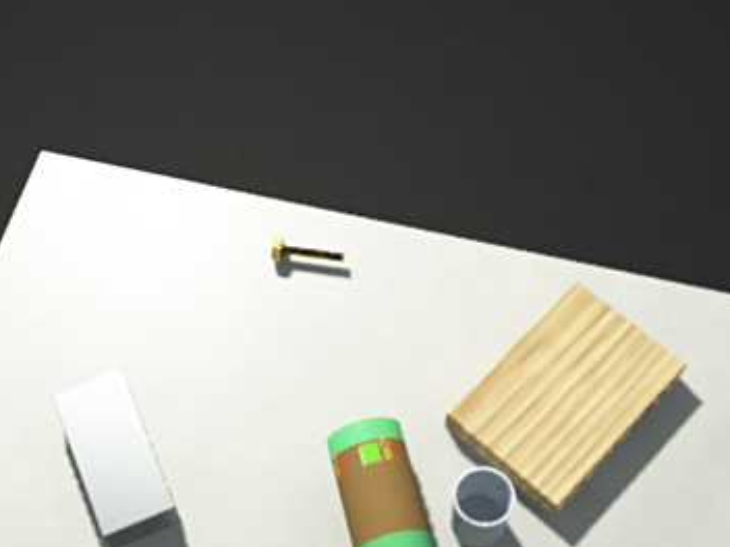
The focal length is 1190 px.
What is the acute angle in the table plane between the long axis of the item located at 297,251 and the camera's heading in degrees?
81 deg
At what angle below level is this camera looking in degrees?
60 deg
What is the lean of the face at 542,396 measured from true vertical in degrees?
90 deg
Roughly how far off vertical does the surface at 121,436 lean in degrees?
90 deg
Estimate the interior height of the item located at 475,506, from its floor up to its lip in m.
0.04m
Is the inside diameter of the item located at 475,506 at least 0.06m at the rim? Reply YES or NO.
NO
